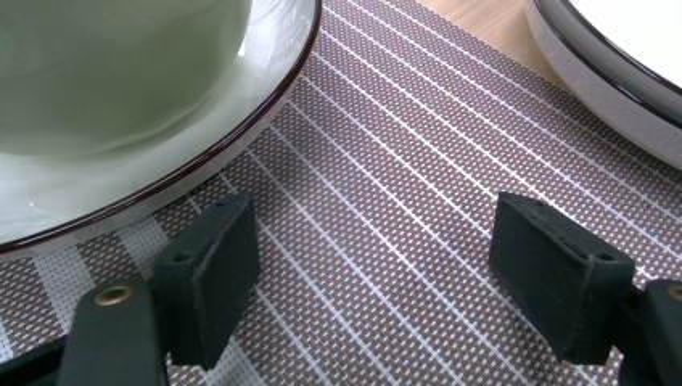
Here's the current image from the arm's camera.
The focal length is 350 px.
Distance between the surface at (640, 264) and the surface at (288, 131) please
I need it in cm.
approx 12.2 cm

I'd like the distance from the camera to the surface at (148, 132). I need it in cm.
The camera is 11.4 cm from the surface at (148, 132).

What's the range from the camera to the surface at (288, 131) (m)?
Somewhere near 0.130 m.

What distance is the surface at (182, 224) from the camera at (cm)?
The depth is 11.0 cm.

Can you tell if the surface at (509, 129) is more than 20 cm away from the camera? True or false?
False

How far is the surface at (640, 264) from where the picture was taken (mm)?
Depth: 105 mm.

